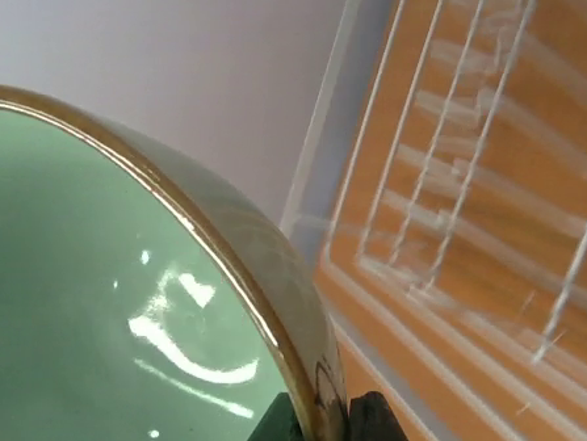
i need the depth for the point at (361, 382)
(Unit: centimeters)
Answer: Approx. 44.3 centimeters.
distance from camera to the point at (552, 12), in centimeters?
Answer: Approx. 31.8 centimeters.
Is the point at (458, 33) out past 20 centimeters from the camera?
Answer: Yes.
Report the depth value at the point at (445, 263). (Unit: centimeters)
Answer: Approx. 36.7 centimeters.
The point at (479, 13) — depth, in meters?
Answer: Approx. 0.391 meters.
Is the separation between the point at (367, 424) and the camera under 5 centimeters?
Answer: No.
